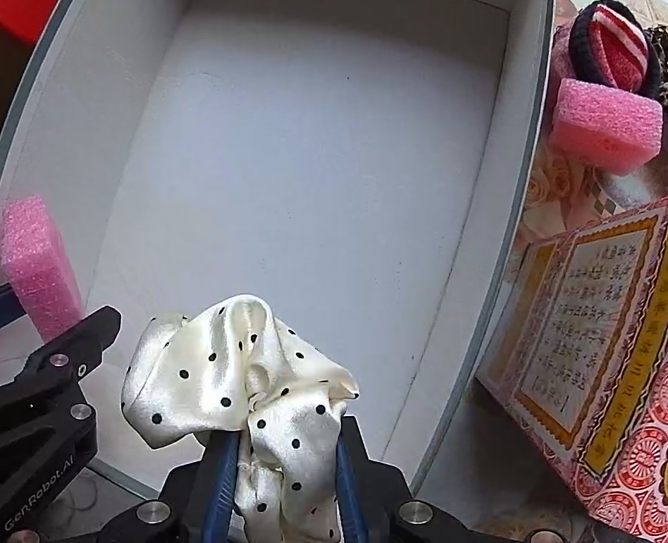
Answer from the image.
estimated depth of the surface at (x=653, y=360) (millimetres):
73
spatial distance the surface at (x=203, y=289) to the surface at (x=29, y=1) (millimetres):
584
the surface at (x=380, y=103) camera distance (millimetres):
222
the surface at (x=203, y=289) depth (millimetres):
231
